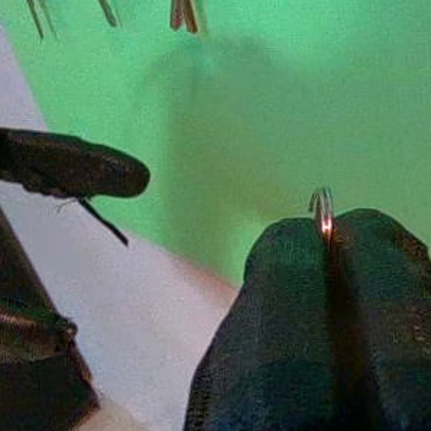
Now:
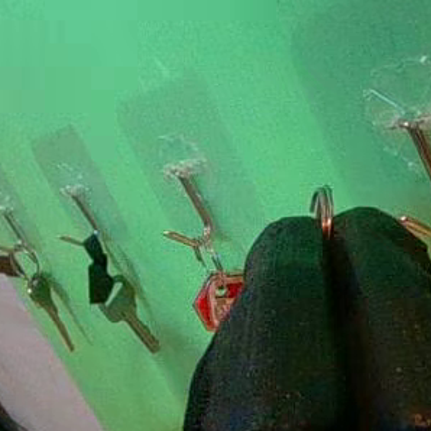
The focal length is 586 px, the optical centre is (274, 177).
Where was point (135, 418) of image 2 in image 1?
[83, 105]
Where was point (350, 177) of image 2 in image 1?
out of view
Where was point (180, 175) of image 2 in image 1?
out of view
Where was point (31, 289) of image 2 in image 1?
out of view
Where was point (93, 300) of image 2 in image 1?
out of view
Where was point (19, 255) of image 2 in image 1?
out of view
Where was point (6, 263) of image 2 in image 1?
out of view
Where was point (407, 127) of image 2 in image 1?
out of view
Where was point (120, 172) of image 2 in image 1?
out of view
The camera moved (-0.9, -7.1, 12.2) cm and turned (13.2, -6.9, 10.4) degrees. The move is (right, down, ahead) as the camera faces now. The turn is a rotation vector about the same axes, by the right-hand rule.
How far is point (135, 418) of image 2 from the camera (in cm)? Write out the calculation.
In image 1: (83, 105)
Lens distortion: small
Without the rotation = (83, 105) rotated by (-13.2, 6.9, -10.4) degrees = (160, 269)
Parallax in y = 269 - 418 = -149 px
Pixels from centre = 269 - 177 = 92 px
Depth = (focal length * move down - pixels from centre * move ahead) / parallax = (586 * (-7.1) - 92 * 12.2) / (-149) = (-4160.6 - 1122.4) / (-149) = -5283 / (-149) = 35.5 cm
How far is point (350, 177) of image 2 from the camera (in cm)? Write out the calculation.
In image 1: out of view, so can't triangulate
Depth by eye ≈ 13.7 cm
